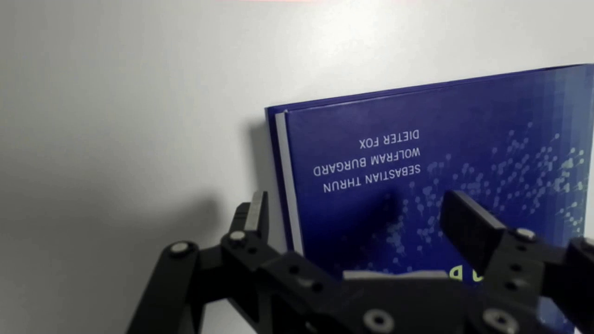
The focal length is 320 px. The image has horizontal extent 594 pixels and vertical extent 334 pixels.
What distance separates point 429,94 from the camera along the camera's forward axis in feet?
0.562

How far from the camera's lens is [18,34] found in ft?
0.496

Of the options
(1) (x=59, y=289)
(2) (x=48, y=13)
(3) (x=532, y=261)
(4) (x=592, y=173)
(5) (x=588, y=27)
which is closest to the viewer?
(3) (x=532, y=261)

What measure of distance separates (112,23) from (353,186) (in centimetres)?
14.8

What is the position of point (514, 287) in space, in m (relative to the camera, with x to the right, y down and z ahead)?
(0.059, 0.032, 0.084)

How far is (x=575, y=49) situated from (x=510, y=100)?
102mm

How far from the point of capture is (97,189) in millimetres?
171

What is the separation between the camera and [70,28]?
0.156m

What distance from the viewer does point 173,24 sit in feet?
0.546

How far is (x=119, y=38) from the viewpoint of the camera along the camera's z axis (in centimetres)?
16.2

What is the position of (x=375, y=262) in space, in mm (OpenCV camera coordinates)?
(48, 55, 182)

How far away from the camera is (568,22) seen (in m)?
0.226

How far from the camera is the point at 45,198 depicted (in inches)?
6.53

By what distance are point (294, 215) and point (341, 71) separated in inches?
3.61

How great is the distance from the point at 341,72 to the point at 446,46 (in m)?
0.075

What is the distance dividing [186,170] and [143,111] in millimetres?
39

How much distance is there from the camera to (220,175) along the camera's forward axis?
186 mm

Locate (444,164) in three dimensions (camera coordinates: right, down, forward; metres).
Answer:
(0.087, -0.001, 0.182)

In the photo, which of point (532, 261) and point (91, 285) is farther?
point (91, 285)

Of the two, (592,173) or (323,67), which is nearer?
(323,67)

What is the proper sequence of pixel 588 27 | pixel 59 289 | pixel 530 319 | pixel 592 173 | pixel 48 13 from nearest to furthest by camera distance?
pixel 530 319
pixel 48 13
pixel 59 289
pixel 588 27
pixel 592 173

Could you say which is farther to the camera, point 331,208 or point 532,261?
point 331,208
